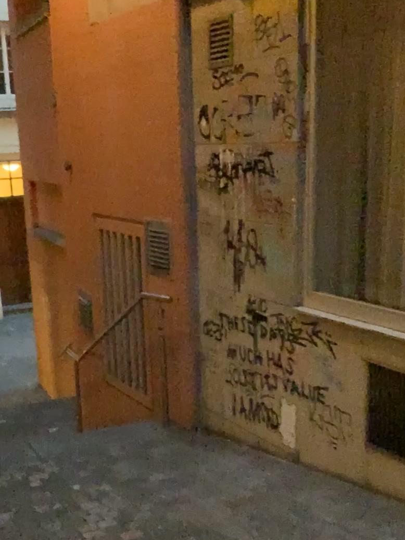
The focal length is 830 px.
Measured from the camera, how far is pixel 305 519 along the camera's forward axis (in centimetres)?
355

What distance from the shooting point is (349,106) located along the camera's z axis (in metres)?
4.15

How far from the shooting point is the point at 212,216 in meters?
4.86

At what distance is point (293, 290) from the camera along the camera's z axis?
4320mm

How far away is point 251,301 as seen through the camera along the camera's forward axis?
459cm

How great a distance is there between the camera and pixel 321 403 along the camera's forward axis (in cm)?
416

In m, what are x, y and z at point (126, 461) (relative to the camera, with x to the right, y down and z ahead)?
(-0.43, 1.08, 4.62)

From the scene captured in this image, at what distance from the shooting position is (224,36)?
15.0ft

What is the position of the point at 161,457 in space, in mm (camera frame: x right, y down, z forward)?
(-231, 1070, 4671)

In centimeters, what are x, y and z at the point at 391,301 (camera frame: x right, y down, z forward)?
(89, 15, 401)

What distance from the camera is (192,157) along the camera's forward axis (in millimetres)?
4971

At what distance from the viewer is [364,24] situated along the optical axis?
3997 mm
